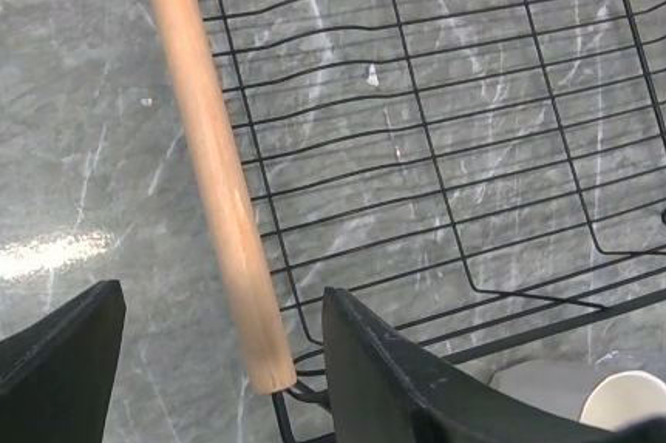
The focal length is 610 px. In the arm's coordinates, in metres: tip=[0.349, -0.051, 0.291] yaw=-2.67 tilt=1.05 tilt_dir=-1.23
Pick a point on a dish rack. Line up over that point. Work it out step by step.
Dish rack: at (479, 53)
Spot straight below the gripper: (149, 311)
Error right in the picture ≈ 0.262 m
Error up in the picture ≈ 0.216 m
Picture right, in the arm's axes = (cos(yaw), sin(yaw)) = (cos(-2.67), sin(-2.67)) = (-0.891, -0.454)
Picture up, in the arm's axes = (-sin(yaw), cos(yaw)) = (0.454, -0.891)
Move = error right × picture right + error up × picture up = 0.262 × (-0.891, -0.454) + 0.216 × (0.454, -0.891) = (-0.135, -0.311) m
Goal = tip + move = (0.349, -0.051) + (-0.135, -0.311) = (0.214, -0.362) m
Length of the move = √((-0.135)² + (-0.311)²) = 0.339 m
Already lined up (within 0.02 m)? 0.339 ≥ 0.02, so no
